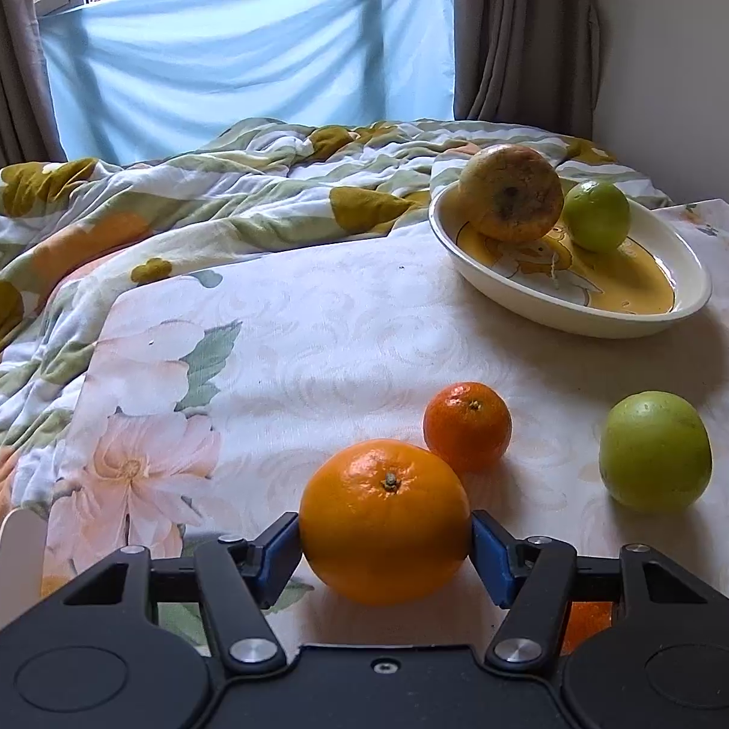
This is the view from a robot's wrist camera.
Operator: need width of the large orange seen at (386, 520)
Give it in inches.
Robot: 2.0 in
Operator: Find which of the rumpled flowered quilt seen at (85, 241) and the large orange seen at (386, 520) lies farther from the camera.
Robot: the rumpled flowered quilt
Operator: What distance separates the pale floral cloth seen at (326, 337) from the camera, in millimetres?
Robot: 242 mm
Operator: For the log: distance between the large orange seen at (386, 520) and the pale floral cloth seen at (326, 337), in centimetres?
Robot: 14.6 cm
